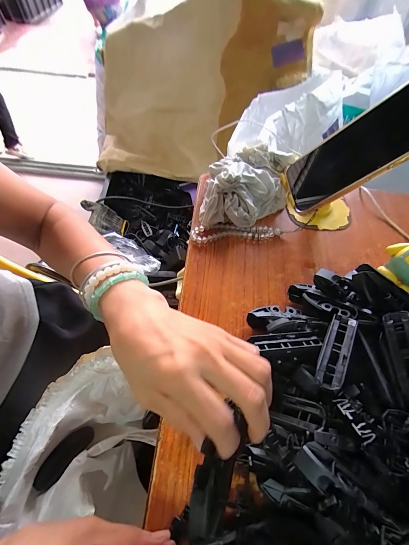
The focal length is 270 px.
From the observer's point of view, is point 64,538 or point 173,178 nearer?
point 64,538

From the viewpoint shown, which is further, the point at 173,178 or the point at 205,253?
the point at 173,178

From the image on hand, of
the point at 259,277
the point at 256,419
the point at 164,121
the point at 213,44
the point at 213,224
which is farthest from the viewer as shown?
the point at 164,121

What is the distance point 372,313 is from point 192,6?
87.7 centimetres

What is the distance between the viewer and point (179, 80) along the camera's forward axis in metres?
0.853

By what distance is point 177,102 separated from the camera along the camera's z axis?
2.882ft

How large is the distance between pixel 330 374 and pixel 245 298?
11.7 cm

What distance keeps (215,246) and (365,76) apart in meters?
0.895

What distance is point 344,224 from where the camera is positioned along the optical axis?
0.373 metres

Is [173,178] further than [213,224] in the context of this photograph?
Yes

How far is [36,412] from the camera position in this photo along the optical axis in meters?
0.309

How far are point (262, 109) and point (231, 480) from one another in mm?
714

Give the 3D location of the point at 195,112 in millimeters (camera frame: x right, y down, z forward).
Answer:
(-25, -499, 861)

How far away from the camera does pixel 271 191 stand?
1.195 ft

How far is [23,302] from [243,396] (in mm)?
304

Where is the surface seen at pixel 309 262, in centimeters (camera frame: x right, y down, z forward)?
(13.2, -1.3, 33.6)

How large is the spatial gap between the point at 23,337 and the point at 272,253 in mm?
306

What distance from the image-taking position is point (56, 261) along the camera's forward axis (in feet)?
0.997

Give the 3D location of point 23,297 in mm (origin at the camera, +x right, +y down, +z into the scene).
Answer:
(-222, 32, 347)

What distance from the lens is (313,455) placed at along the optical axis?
0.172m

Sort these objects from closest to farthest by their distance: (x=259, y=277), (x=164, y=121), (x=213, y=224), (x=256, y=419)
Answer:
(x=256, y=419)
(x=259, y=277)
(x=213, y=224)
(x=164, y=121)

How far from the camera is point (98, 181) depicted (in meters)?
1.331

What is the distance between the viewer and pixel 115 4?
1.924 metres
